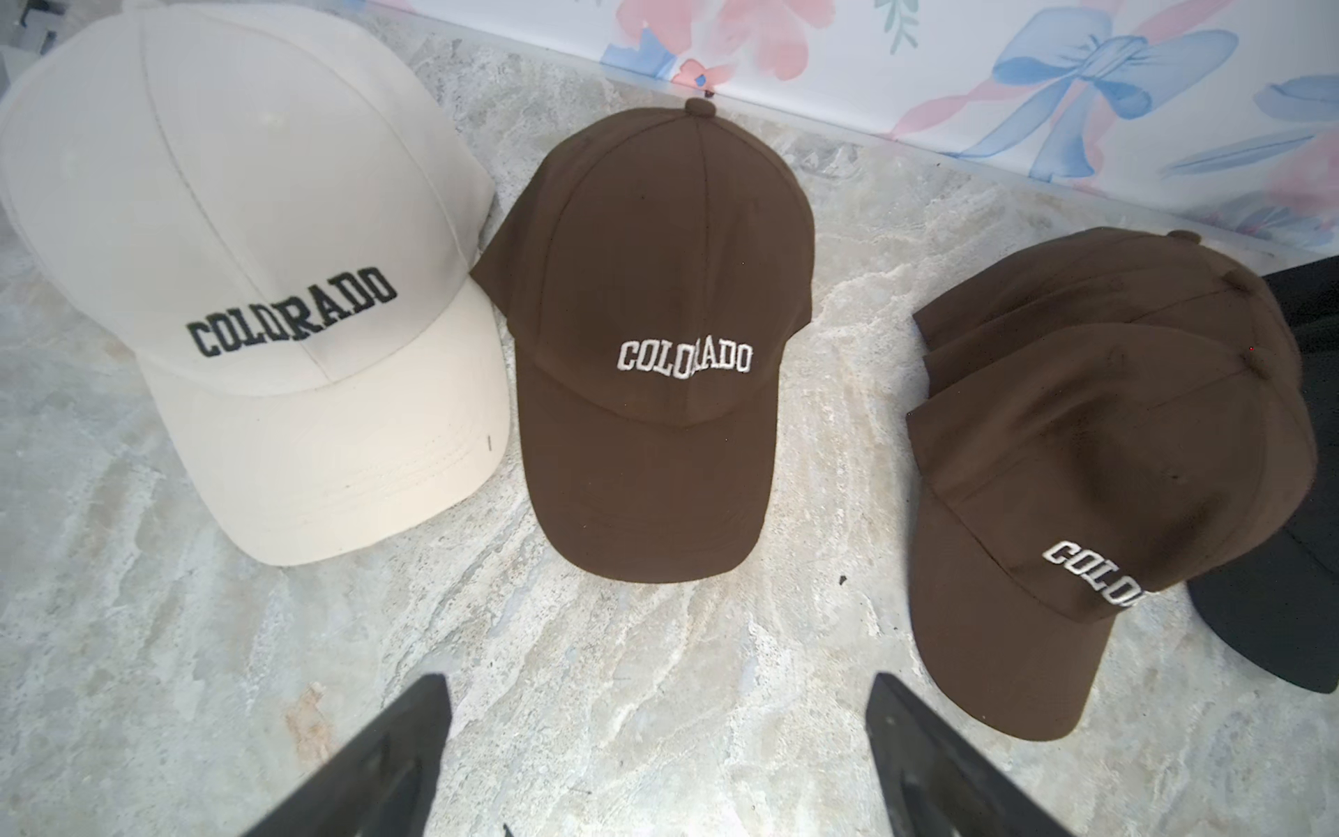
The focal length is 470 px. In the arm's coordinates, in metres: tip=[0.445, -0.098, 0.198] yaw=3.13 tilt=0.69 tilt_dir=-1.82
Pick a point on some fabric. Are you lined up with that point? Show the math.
Fabric: at (248, 190)
Going straight down, the gripper lands at: (599, 584)
Error right in the image ≈ -0.140 m
Error up in the image ≈ 0.145 m
Image right, in the arm's axes = (cos(yaw), sin(yaw)) = (cos(3.13), sin(3.13)) = (-1.000, 0.012)
Image up, in the arm's axes = (-sin(yaw), cos(yaw)) = (-0.012, -1.000)
Move = error right * image right + error up * image up = -0.140 * (-1.000, 0.012) + 0.145 * (-0.012, -1.000) = (0.138, -0.147) m
Goal = tip + move = (0.445, -0.098) + (0.138, -0.147) = (0.583, -0.245) m
Distance to move = sqrt(0.138^2 + (-0.147)^2) = 0.202 m
Lined up (within 0.02 m)? 0.202 >= 0.02, so no
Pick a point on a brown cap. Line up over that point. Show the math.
Brown cap: at (644, 268)
Going straight down, the gripper lands at: (599, 584)
Error right in the image ≈ 0.011 m
Error up in the image ≈ 0.138 m
Image right, in the arm's axes = (cos(yaw), sin(yaw)) = (cos(3.13), sin(3.13)) = (-1.000, 0.012)
Image up, in the arm's axes = (-sin(yaw), cos(yaw)) = (-0.012, -1.000)
Move = error right * image right + error up * image up = 0.011 * (-1.000, 0.012) + 0.138 * (-0.012, -1.000) = (-0.013, -0.138) m
Goal = tip + move = (0.445, -0.098) + (-0.013, -0.138) = (0.432, -0.236) m
Distance to move = sqrt((-0.013)^2 + (-0.138)^2) = 0.139 m
Lined up already (within 0.02 m)? 0.139 >= 0.02, so no
